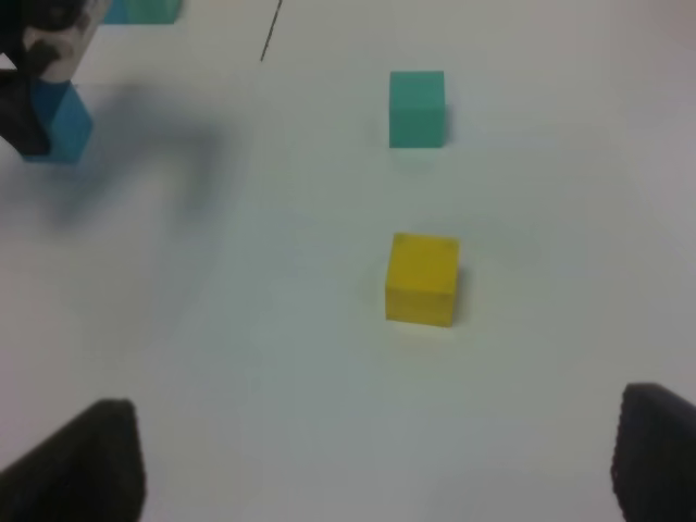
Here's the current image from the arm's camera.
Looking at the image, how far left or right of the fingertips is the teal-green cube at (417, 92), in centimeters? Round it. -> Just about 5 centimeters to the right.
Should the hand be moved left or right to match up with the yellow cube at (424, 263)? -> The answer is right.
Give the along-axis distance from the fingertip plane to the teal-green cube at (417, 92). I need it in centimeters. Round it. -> Roughly 38 centimeters ahead of the tips.
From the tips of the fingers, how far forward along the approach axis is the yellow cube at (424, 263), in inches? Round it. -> That'd be 10 inches.
